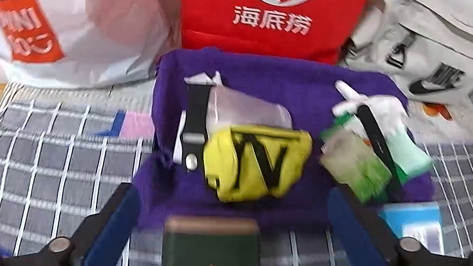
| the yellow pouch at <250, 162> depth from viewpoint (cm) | 27 |
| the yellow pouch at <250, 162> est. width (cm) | 7 |
